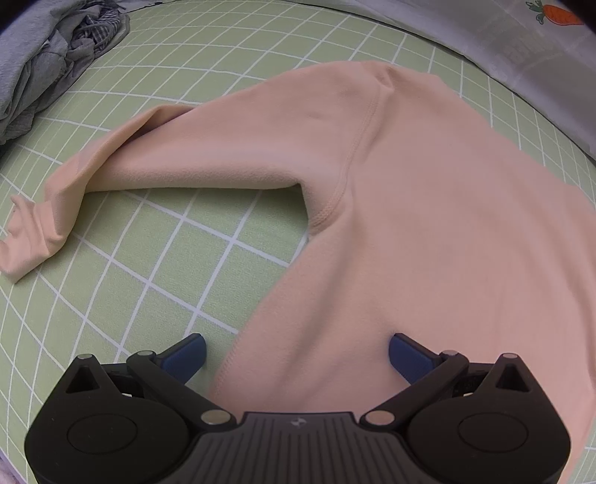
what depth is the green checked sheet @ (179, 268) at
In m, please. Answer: ~0.162 meters
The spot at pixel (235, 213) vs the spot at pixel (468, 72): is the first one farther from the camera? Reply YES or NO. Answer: NO
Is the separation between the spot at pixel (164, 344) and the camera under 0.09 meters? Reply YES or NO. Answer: NO
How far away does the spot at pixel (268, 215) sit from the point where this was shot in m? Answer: ~0.170 meters
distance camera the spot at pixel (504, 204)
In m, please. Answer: ~0.167 meters
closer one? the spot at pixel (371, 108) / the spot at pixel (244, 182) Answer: the spot at pixel (244, 182)
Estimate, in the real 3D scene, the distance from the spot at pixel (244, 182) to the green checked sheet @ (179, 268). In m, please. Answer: ~0.066 meters
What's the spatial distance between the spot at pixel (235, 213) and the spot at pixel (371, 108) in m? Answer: ~0.141 meters
